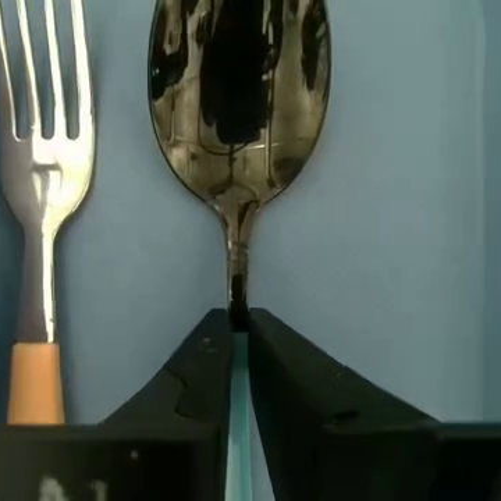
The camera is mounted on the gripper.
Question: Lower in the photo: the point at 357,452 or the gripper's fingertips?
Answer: The point at 357,452 is lower in the photo.

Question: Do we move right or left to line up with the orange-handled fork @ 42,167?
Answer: My answer: left.

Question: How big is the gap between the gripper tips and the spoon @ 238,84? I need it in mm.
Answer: That's about 59 mm.

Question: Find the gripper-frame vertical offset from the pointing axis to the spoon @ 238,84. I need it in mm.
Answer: It's 57 mm up in the gripper's frame.

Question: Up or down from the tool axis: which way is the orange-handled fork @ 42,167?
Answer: You'd move up.

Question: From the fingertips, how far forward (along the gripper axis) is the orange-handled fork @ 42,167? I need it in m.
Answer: 0.017 m ahead.

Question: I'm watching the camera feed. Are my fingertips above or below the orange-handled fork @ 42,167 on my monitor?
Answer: The fingertips appear below the orange-handled fork @ 42,167 in the photo.

